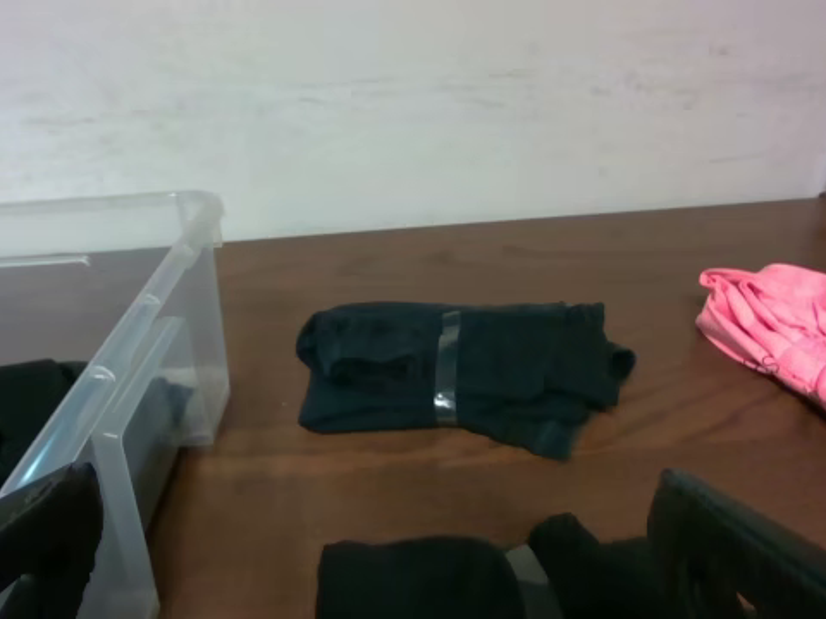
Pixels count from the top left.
Input: In an upside-down mirrored copy of this picture, flipped only top to bottom, which half holds the part of the black garment located at (x=541, y=368): right or left?
Output: right
Input: To shove the pink garment located at (x=804, y=327) toward the middle of the image, which side of it do you press on, left or right?
Output: right
Input: To set a cup down as far from the pink garment located at (x=804, y=327) as possible, which side of the image should it go on, left or right?
Output: left
